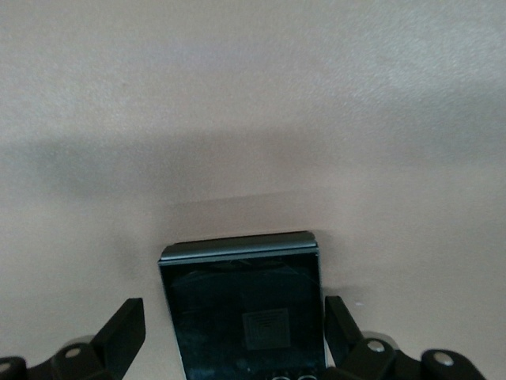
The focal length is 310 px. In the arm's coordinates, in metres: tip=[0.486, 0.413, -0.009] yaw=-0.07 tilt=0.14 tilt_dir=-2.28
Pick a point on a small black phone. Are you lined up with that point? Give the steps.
Small black phone: pixel (246, 309)
Where the gripper would land: (234, 302)
Offset right in the picture ≈ 0.009 m
Offset up in the picture ≈ 0.011 m (as if seen from straight overhead; perspective puts the point's pixel below the landing spot)
Picture right, in the arm's axes = (cos(yaw), sin(yaw)) = (cos(-0.07), sin(-0.07)) = (0.998, -0.070)
Picture up, in the arm's axes = (-sin(yaw), cos(yaw)) = (0.070, 0.998)
Move = offset right × picture right + offset up × picture up = 0.009 × (0.998, -0.070) + 0.011 × (0.070, 0.998) = (0.010, 0.010) m
Goal = tip + move = (0.486, 0.413) + (0.010, 0.010) = (0.496, 0.423) m
Length of the move = √(0.010² + 0.010²) = 0.014 m
Lined up (within 0.02 m)? 0.014 < 0.02, so yes
